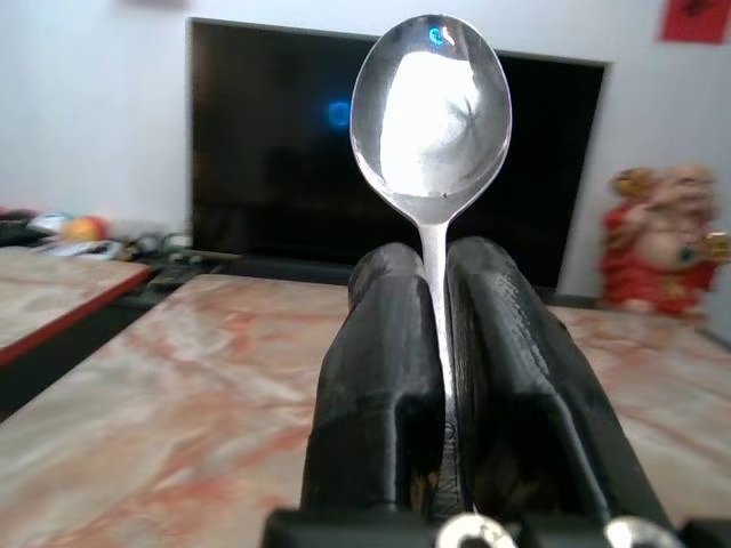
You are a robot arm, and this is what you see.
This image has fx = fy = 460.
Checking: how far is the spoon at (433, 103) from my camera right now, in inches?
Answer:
Maybe 4.5 inches.
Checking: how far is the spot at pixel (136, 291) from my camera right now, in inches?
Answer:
Maybe 34.0 inches.
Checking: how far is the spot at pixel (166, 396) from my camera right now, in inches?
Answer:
Maybe 18.3 inches.
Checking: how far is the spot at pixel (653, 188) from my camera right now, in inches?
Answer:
Maybe 47.9 inches.
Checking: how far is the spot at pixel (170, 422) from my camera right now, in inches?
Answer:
Maybe 16.7 inches.
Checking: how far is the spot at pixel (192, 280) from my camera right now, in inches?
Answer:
Maybe 33.4 inches.
